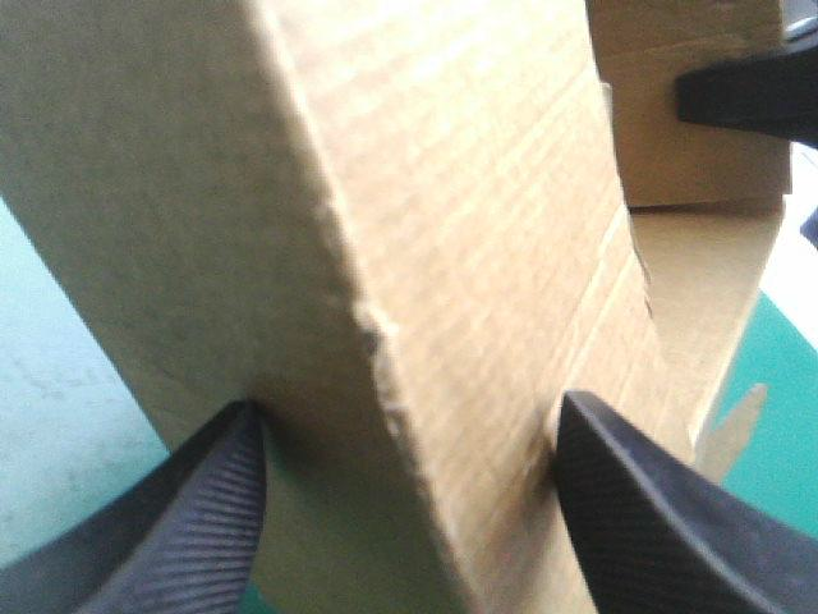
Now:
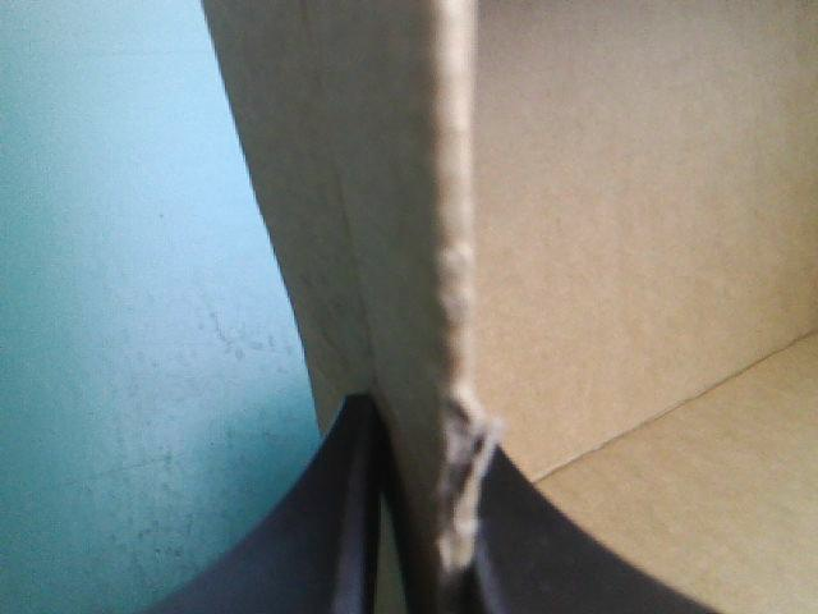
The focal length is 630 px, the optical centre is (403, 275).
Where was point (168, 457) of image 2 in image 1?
[6, 517]
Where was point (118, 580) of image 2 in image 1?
out of view
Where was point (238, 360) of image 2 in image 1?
[59, 401]
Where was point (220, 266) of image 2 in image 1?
[13, 313]
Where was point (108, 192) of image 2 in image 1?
out of view
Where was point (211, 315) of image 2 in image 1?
[16, 364]
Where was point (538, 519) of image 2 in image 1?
on the gripper
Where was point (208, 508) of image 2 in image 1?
hidden
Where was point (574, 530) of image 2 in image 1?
on the gripper
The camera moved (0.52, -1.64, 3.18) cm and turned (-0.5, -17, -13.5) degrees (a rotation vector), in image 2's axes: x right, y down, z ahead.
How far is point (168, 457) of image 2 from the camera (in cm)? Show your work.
In image 1: (6, 517)
Lens distortion: small
With the camera's turn undone = (6, 517) rotated by (0.5, 17, 13.5) degrees = (194, 413)
Disparity in y = 413 - 457 = -44 px
Pixels from centre = 413 - 275 = 138 px
Depth = (focal length · move down - pixels from centre · move ahead) / disparity = (630 · (-1.64) - 138 · 3.18) / (-44) = (-1033.2 - 438.84) / (-44) = -1472.04 / (-44) = 33.5 cm
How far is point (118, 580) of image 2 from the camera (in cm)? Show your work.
In image 1: out of view, so can't triangulate
Estimated depth ≈ 31.0 cm
